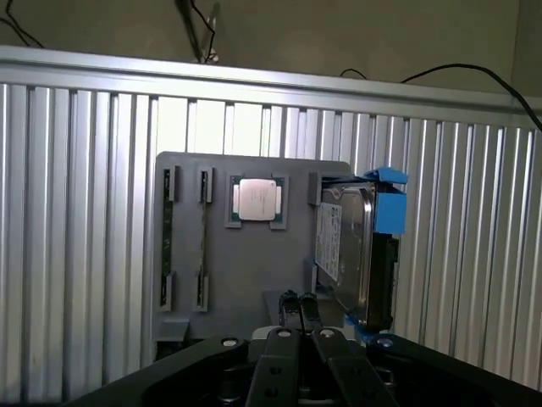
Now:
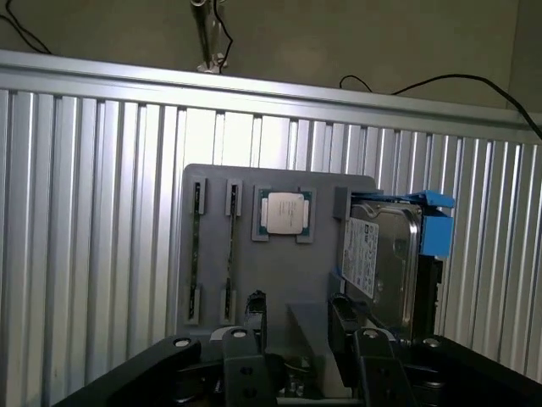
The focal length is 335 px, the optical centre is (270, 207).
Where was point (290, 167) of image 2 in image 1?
[264, 154]
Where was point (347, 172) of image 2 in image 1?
[322, 158]
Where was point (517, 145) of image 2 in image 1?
[499, 128]
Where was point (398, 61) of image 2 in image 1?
[397, 53]
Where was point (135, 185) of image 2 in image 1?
[109, 173]
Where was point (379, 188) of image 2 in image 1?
[354, 173]
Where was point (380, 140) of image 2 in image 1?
[356, 125]
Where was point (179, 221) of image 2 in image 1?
[153, 209]
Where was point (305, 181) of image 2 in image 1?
[277, 168]
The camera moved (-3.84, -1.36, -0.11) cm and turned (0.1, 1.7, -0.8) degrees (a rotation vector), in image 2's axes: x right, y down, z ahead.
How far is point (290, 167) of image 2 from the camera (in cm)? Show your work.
In image 1: (264, 154)
Lens distortion: small
Without the rotation = (264, 154) rotated by (-0.1, -1.7, 0.8) degrees = (255, 154)
Disparity in x = 255 - 290 = -35 px
Pixels from centre = 255 - 270 = -15 px
Depth = (focal length · move right - pixels from centre · move ahead) / disparity = (335 · (-3.84) - (-15) · (-0.11)) / (-35) = (-1286.4 - 1.65) / (-35) = -1288.05 / (-35) = 36.8 cm
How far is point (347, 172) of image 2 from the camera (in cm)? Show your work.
In image 1: (322, 158)
Lens distortion: small
Without the rotation = (322, 158) rotated by (-0.1, -1.7, 0.8) degrees = (313, 159)
Disparity in x = 313 - 347 = -34 px
Pixels from centre = 313 - 270 = 43 px
Depth = (focal length · move right - pixels from centre · move ahead) / disparity = (335 · (-3.84) - 43 · (-0.11)) / (-34) = (-1286.4 - (-4.73)) / (-34) = -1281.67 / (-34) = 37.7 cm
